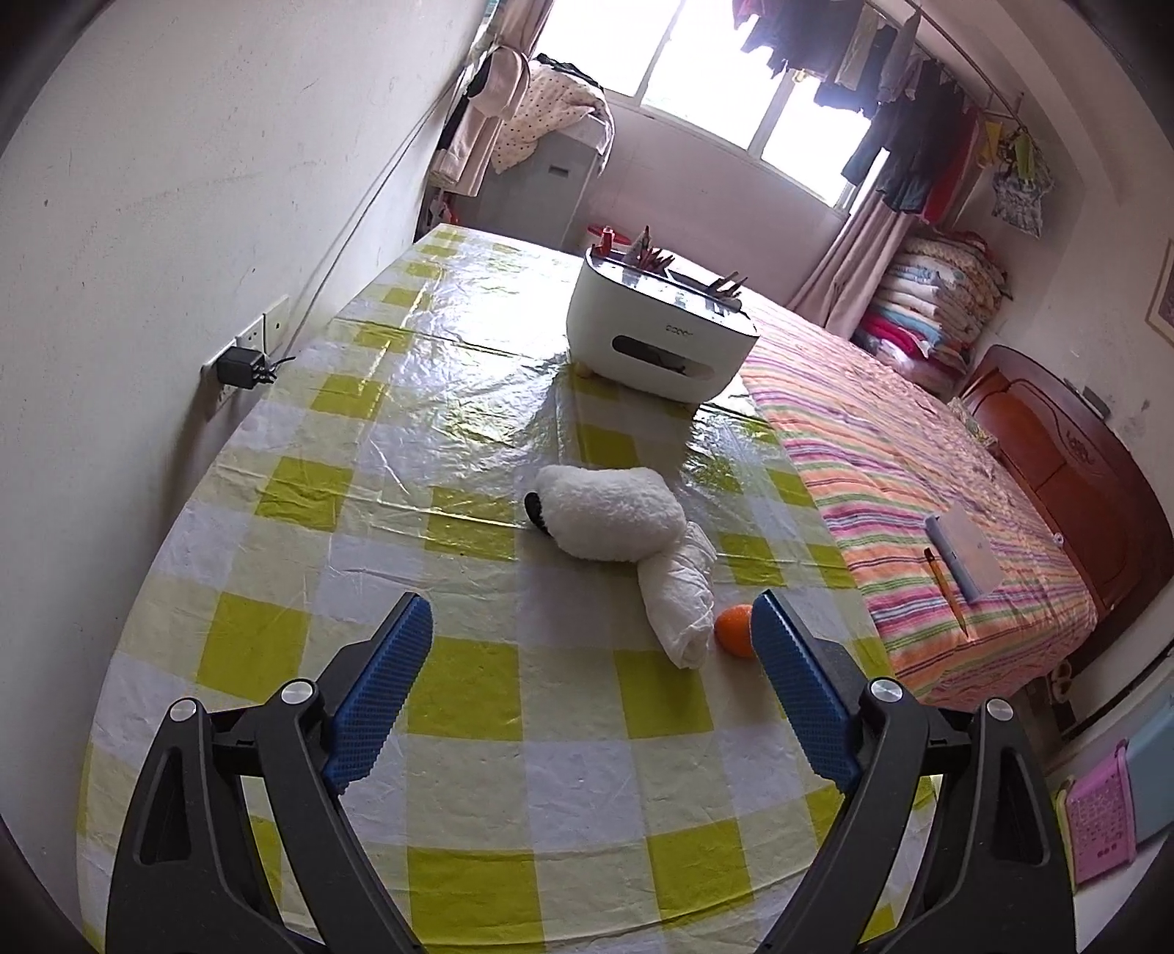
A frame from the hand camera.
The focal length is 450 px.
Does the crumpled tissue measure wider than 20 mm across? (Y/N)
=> Y
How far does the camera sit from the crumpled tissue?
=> 264 mm
